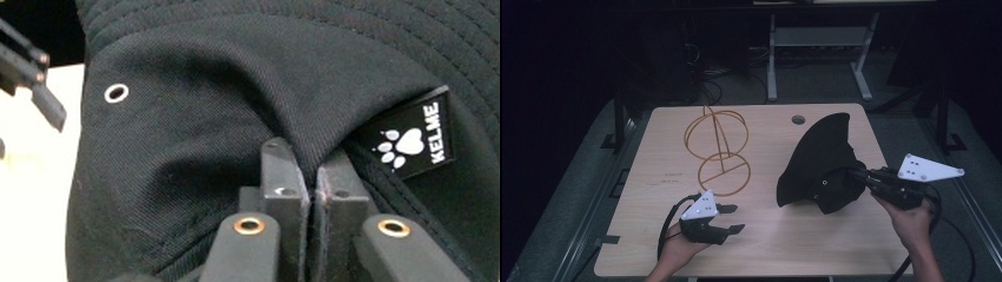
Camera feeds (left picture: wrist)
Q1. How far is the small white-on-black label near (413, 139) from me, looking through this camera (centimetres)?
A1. 9.5 cm

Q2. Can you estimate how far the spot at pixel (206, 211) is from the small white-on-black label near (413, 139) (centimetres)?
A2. 5.5 cm

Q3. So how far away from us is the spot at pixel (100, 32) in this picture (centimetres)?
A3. 11.9 cm

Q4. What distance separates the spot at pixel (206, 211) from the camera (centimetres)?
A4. 8.8 cm

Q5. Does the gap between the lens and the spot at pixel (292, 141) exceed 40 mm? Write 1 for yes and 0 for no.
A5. 1

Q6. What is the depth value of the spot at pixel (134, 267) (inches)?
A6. 3.3 in

